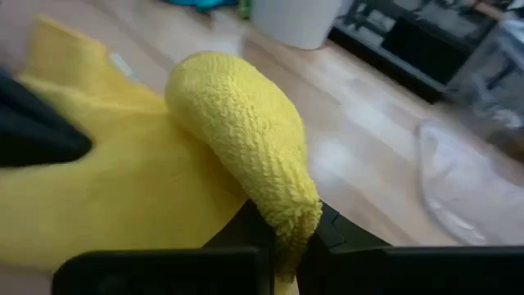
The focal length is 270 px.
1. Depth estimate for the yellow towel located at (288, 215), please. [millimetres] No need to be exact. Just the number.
72
